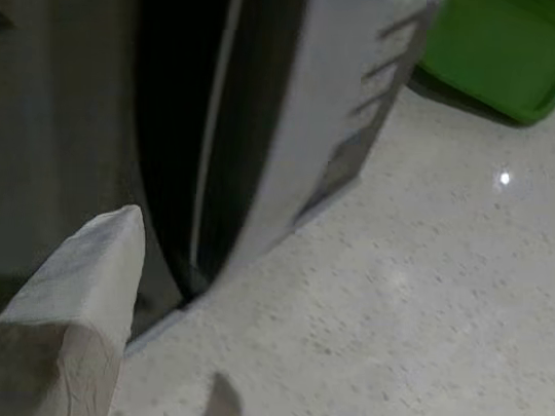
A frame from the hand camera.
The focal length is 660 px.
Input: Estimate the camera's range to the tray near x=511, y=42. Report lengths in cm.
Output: 46.3 centimeters or so.
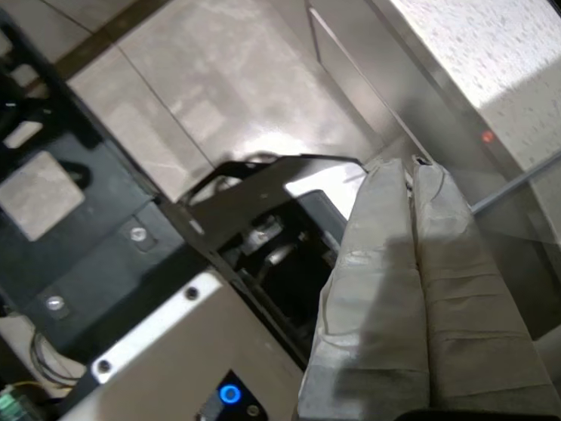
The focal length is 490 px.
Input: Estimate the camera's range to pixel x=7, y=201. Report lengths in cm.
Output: 45.1 centimeters or so.
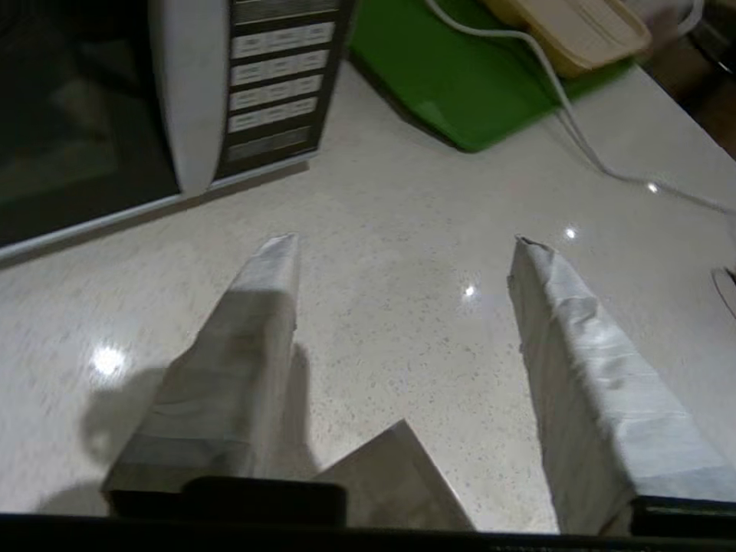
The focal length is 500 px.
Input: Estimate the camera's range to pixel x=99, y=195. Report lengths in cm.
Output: 31.2 centimeters or so.
